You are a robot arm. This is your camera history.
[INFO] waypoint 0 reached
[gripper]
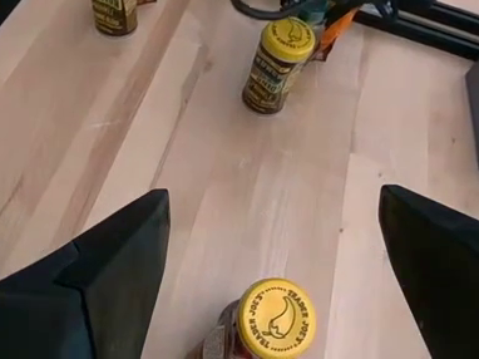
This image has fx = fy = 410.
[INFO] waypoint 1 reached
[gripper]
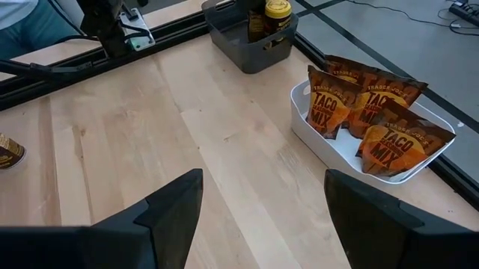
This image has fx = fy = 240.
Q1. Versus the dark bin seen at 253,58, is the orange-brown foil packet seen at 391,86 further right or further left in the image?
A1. Right

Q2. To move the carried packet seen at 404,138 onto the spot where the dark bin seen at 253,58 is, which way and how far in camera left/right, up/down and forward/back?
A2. 18.0 cm to the left / 15.6 cm up / 17.9 cm forward

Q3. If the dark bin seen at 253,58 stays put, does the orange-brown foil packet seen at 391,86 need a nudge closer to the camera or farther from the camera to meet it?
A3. Farther

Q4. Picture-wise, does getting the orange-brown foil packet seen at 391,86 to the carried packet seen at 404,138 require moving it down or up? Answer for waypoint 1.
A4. Down

